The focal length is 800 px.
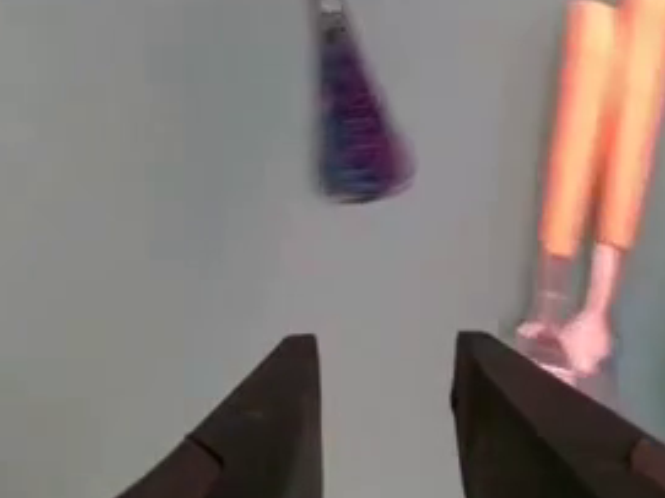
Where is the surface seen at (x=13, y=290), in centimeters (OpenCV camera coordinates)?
(-11.9, 1.6, 29.1)

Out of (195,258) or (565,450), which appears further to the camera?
(195,258)

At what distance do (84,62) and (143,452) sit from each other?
0.497ft

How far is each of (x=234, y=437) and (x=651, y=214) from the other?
0.974 ft

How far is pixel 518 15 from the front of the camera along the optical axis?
0.337 meters

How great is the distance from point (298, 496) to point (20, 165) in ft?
0.835

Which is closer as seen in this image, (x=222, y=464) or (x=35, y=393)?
(x=222, y=464)

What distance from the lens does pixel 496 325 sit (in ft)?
1.040

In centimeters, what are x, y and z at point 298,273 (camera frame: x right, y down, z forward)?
(-1.4, 1.0, 30.8)

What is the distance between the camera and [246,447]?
72 mm

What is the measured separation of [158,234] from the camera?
30.2 cm

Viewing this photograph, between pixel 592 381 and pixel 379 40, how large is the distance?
16.1 centimetres

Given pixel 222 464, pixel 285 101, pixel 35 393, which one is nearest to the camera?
pixel 222 464

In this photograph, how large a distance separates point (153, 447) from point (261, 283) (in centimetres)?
7.3

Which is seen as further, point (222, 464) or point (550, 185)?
point (550, 185)

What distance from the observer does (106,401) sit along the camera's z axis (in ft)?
0.954

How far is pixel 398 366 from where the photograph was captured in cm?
30.9

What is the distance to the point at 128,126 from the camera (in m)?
0.306

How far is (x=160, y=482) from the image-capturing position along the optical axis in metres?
0.066

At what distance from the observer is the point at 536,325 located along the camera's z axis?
312 millimetres

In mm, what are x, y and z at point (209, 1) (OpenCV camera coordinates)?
(-50, -100, 318)

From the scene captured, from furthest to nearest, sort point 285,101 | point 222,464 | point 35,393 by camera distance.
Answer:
point 285,101
point 35,393
point 222,464
